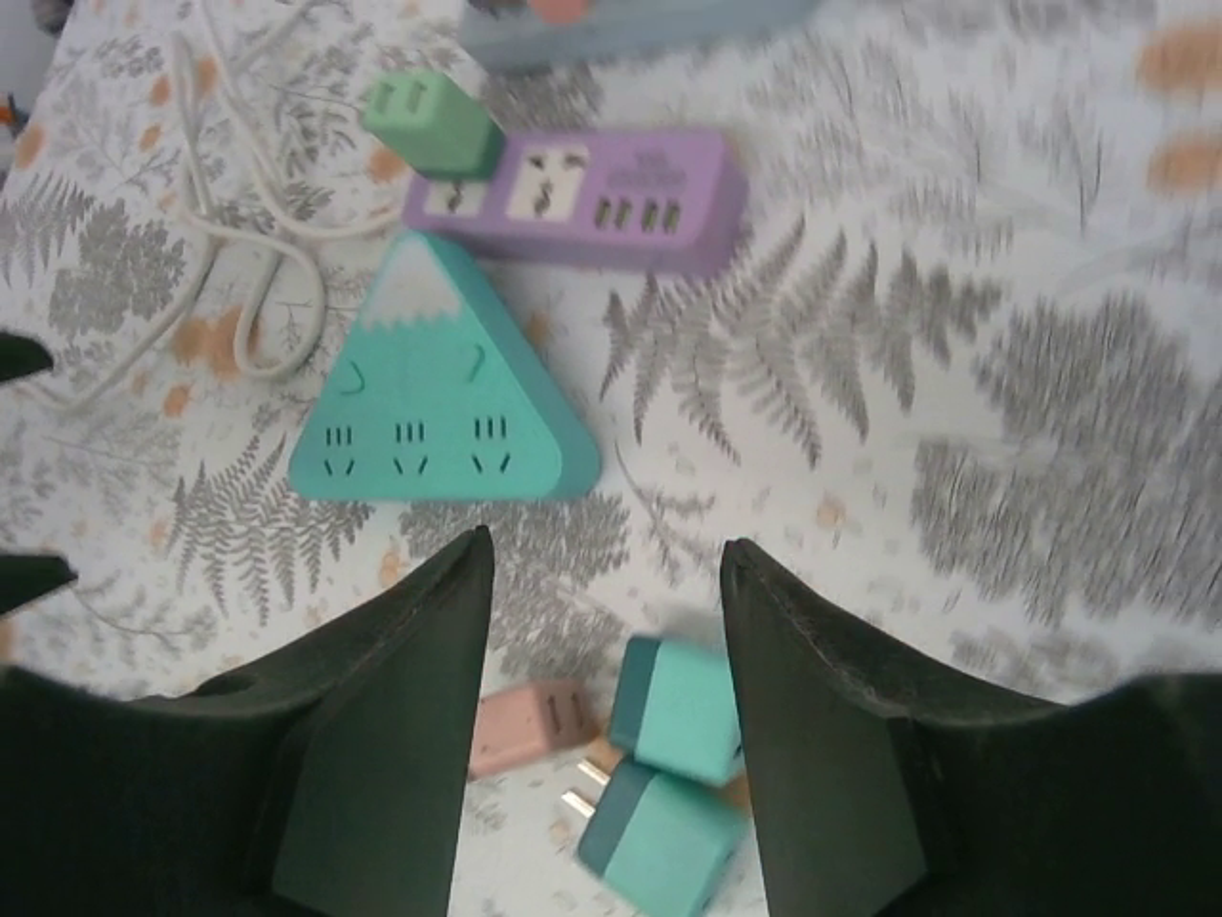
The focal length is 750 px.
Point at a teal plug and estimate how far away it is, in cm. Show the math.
Pixel: (676, 711)
Opposite edges: (668, 770), (699, 645)
Size in pixels = sqrt((699 - 668)^2 + (770 - 645)^2) = 129 px
Physical size: about 4.2 cm
Distance = focal length * physical size / size in pixels = 750 * 4.2 / 129 = 24.4 cm
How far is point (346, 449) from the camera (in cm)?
33.7
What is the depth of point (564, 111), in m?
0.367
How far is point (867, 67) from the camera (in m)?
0.301
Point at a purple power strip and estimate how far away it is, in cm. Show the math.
Pixel: (592, 199)
Opposite edges: (570, 264), (580, 132)
Size in pixels = sqrt((580 - 570)^2 + (264 - 132)^2) = 132 px
Physical size: about 5.5 cm
Distance = focal length * physical size / size in pixels = 750 * 5.5 / 132 = 31.2 cm
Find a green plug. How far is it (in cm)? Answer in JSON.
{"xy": [417, 113], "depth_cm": 30.0}
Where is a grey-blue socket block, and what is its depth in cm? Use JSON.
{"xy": [506, 39], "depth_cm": 36.0}
